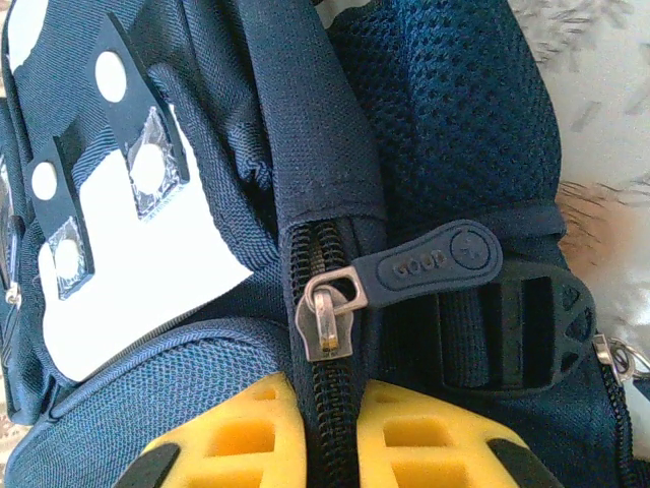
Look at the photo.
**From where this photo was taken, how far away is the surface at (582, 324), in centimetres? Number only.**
9.4

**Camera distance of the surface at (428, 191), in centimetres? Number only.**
10.3

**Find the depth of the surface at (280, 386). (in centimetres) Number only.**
8.3

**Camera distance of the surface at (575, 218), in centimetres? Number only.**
11.5

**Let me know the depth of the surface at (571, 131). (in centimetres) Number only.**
11.5

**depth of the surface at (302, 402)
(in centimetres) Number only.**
7.2

